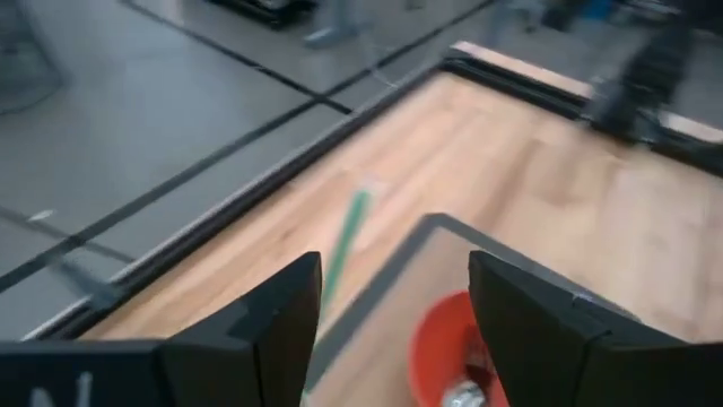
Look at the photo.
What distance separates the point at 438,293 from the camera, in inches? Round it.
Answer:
About 17 inches from the camera.
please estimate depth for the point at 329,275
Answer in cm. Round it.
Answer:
44 centimetres from the camera.
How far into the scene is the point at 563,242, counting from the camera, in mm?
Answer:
The point at 563,242 sits about 499 millimetres away.
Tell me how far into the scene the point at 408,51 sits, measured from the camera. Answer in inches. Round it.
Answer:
It's roughly 115 inches from the lens.
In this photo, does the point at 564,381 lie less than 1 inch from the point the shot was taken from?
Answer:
no
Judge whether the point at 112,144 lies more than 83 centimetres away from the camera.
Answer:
yes
